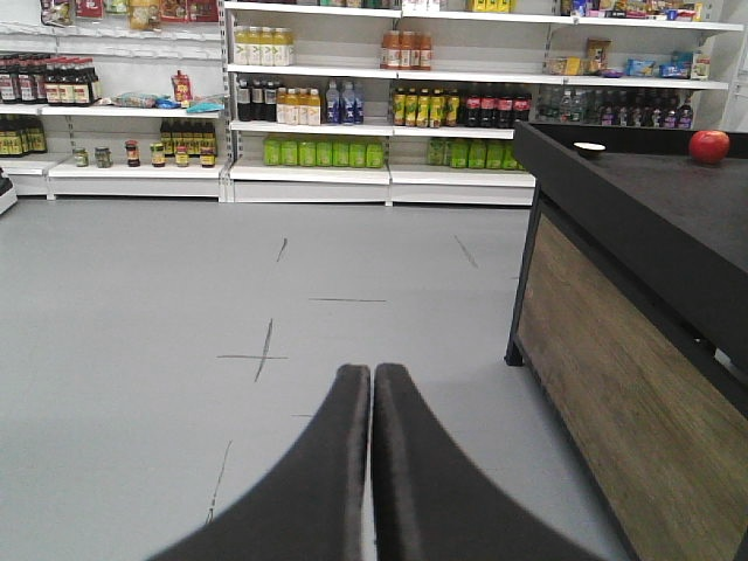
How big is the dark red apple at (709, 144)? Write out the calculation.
Actual span ≈ 7.5 cm
Edges: (709, 131), (709, 163)
Apparent span = 163 - 131 = 32 px
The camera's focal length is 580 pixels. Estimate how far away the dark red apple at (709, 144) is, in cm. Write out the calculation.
Depth = focal length × actual span / apparent span = 580 × 7.5 / 32 = 135.9 cm
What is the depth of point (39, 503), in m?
1.29
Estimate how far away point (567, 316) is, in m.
1.44
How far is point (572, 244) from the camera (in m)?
1.38
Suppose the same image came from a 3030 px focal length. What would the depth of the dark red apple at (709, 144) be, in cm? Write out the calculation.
Depth = focal length × actual span / apparent span = 3030 × 7.5 / 32 = 710.2 cm
